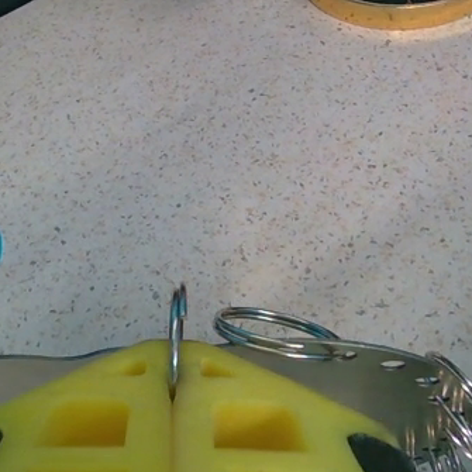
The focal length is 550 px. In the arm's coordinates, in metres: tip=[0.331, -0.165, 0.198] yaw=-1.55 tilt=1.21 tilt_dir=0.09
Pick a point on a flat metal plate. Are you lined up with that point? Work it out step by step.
Flat metal plate: at (357, 367)
Spot straight below the gripper: below the image
Gap right in the image ≈ 0.033 m
Gap up in the image ≈ 0.004 m
Image right, in the arm's axes = (cos(yaw), sin(yaw)) = (cos(-1.55), sin(-1.55)) = (0.021, -1.000)
Image up, in the arm's axes = (-sin(yaw), cos(yaw)) = (1.000, 0.021)
Move = gap right * image right + gap up * image up = 0.033 * (0.021, -1.000) + 0.004 * (1.000, 0.021) = (0.005, -0.033) m
New position = tip + move = (0.331, -0.165) + (0.005, -0.033) = (0.336, -0.198) m
Distance to move = sqrt(0.005^2 + (-0.033)^2) = 0.033 m
Lined up (within 0.02 m)? 0.033 >= 0.02, so no
